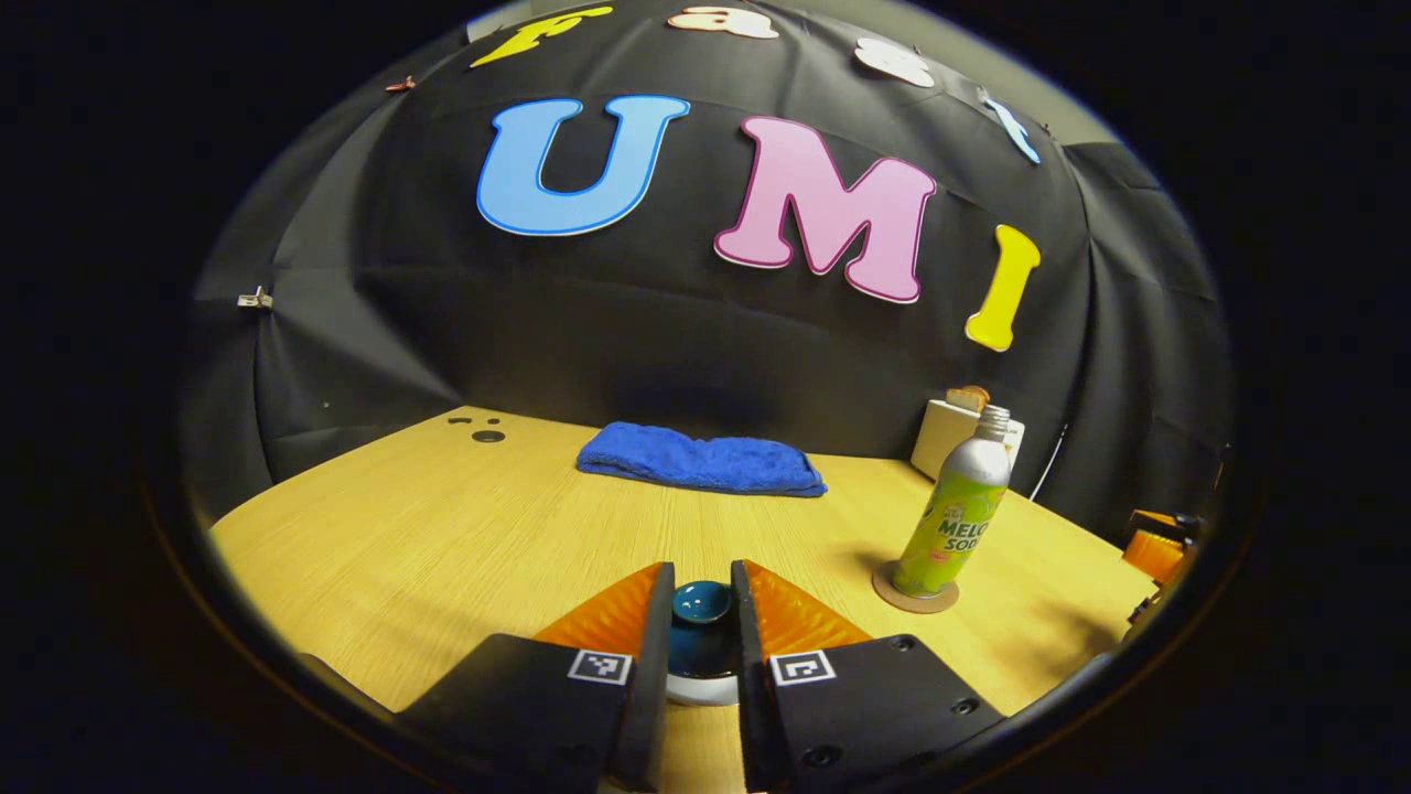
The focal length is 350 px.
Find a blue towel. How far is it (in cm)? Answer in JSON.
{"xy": [701, 460], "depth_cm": 47.7}
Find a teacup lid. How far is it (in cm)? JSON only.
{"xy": [701, 604], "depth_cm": 11.0}
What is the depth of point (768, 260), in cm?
46.5
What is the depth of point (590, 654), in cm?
6.0
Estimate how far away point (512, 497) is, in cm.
32.5
